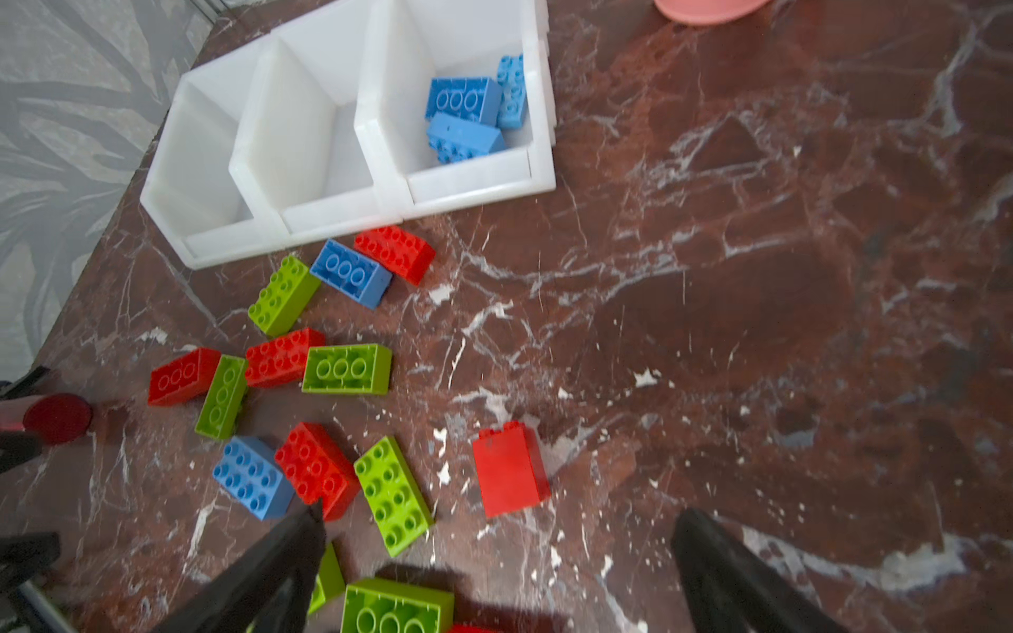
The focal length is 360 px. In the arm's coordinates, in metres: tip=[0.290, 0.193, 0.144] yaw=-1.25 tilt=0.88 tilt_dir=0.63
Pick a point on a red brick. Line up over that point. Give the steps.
Red brick: pixel (509, 471)
Spot straight below the gripper: (566, 486)
Offset right in the picture ≈ -0.026 m
Offset up in the picture ≈ 0.009 m
Picture right, in the arm's axes = (cos(yaw), sin(yaw)) = (cos(-1.25), sin(-1.25)) = (0.315, -0.949)
Picture up, in the arm's axes = (-sin(yaw), cos(yaw)) = (0.949, 0.315)
Move = offset right * picture right + offset up * picture up = -0.026 * (0.315, -0.949) + 0.009 * (0.949, 0.315) = (0.000, 0.028) m
Goal = tip + move = (0.290, 0.193) + (0.000, 0.028) = (0.290, 0.221) m
Length of the move = sqrt(0.000^2 + 0.028^2) = 0.028 m
Lined up before moving (within 0.02 m)? 0.028 >= 0.02, so no
